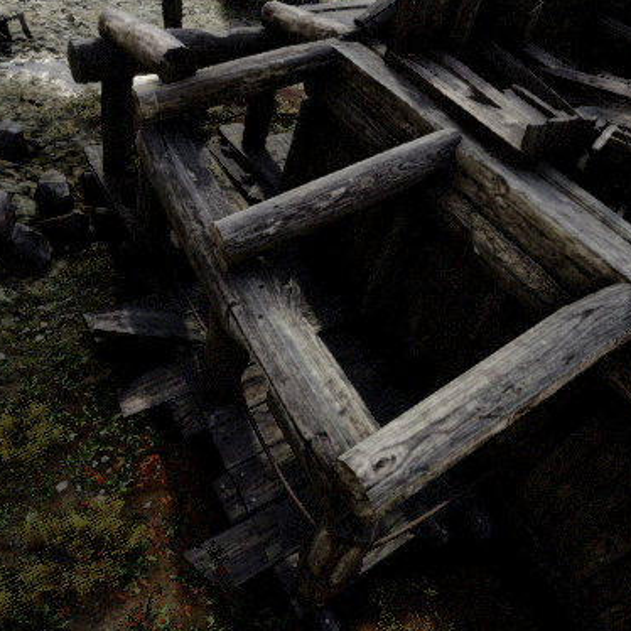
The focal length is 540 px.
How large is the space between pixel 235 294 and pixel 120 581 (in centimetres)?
272

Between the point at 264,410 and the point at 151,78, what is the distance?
8.89m

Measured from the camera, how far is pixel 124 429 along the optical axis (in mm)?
6073

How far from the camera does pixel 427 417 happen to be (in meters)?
3.26

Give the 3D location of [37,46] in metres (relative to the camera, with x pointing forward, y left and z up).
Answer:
(12.12, 6.18, 6.10)

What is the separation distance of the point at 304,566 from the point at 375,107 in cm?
449

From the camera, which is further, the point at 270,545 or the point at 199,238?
the point at 270,545

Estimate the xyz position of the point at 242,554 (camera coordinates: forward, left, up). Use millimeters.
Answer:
(5402, 663, -2223)

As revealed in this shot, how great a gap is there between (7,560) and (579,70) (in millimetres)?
8374

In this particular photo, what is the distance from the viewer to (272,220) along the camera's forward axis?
175 inches

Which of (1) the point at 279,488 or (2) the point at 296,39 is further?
(2) the point at 296,39

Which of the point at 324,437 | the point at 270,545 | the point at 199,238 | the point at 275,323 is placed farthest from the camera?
the point at 270,545

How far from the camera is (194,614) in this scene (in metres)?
5.04

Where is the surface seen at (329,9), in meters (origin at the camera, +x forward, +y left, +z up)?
(7.92, -0.24, 4.73)

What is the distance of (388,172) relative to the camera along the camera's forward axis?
186 inches

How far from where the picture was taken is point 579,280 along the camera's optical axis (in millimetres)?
4053

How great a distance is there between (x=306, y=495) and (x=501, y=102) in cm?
450

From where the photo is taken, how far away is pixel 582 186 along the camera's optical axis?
4768 mm

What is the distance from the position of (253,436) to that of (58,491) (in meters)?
1.91

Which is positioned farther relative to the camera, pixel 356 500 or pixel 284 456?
pixel 284 456

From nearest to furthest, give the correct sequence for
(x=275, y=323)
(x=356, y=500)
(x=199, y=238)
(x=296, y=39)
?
1. (x=356, y=500)
2. (x=275, y=323)
3. (x=199, y=238)
4. (x=296, y=39)

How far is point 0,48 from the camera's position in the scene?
38.9 ft

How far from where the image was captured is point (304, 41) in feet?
23.5
